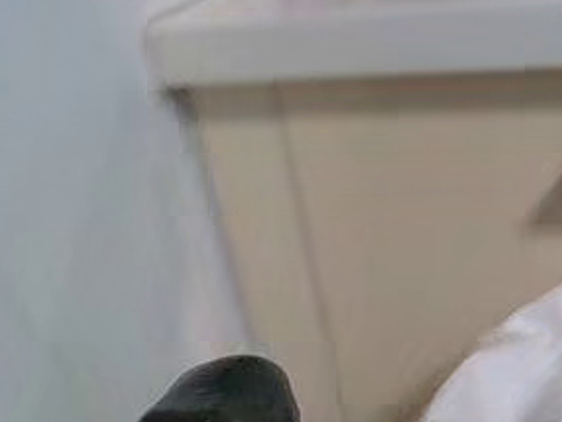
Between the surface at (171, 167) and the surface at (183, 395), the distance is 42.2 cm.
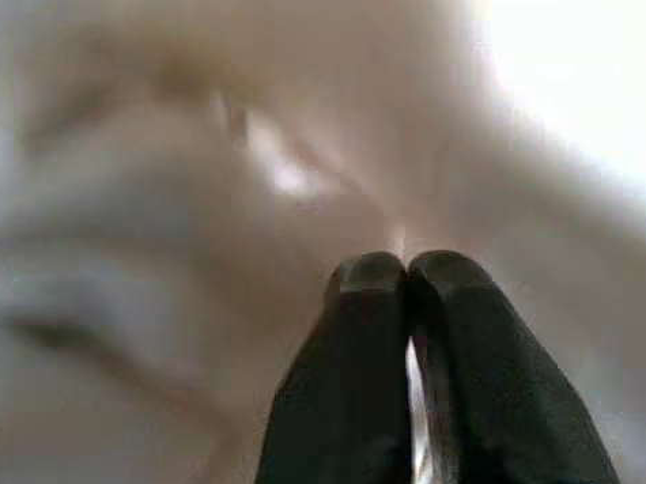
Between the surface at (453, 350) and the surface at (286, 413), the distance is 2.1 cm.
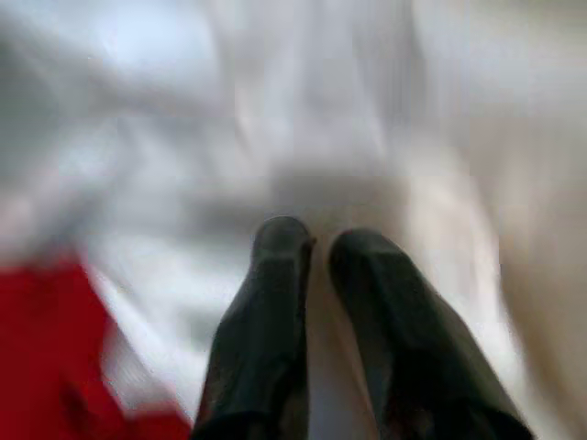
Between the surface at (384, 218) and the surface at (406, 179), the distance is 1.6 cm.
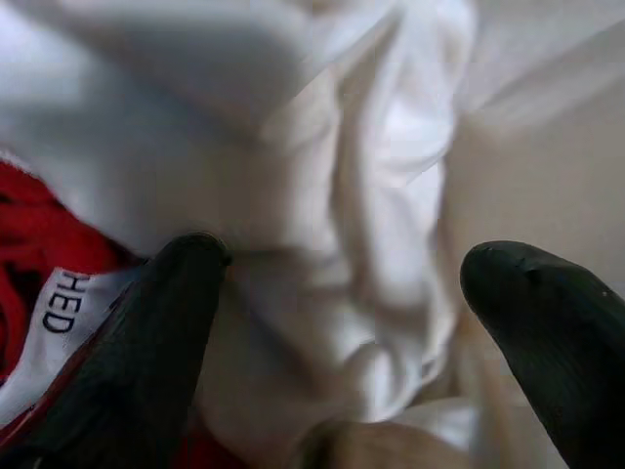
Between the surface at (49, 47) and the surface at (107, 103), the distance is 1.4 cm.
